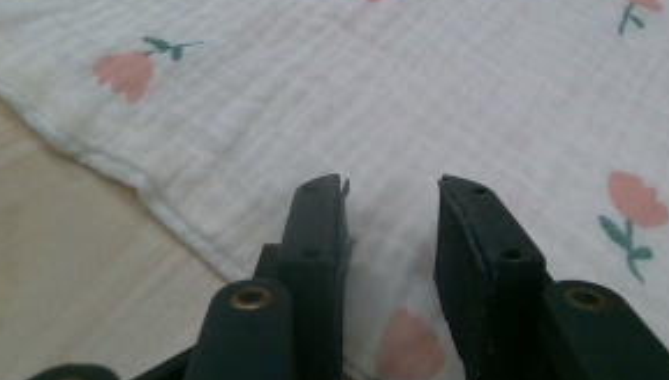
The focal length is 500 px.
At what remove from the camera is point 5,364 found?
9.7cm

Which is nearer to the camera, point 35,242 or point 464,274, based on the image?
point 464,274

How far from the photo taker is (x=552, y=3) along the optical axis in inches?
6.64

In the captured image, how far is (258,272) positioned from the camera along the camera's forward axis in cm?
8.0

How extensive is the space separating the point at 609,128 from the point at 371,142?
6.6 cm

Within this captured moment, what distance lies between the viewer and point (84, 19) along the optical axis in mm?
144

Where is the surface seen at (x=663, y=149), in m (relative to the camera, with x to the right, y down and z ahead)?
(0.086, -0.011, 0.129)

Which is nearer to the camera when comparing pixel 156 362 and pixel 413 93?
pixel 156 362

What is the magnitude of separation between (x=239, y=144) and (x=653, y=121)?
0.112 m

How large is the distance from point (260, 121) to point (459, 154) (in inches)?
1.99

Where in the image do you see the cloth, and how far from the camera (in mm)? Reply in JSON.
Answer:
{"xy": [454, 72], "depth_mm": 141}

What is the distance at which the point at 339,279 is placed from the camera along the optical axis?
0.259ft

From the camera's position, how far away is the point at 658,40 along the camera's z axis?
0.536 feet

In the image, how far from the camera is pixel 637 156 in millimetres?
125

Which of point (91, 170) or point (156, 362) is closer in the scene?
point (156, 362)

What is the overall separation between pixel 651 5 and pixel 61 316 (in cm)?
20.3

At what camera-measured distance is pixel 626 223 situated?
10.8 centimetres

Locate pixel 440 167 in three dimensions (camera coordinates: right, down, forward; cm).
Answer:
(2.4, -0.5, 11.4)
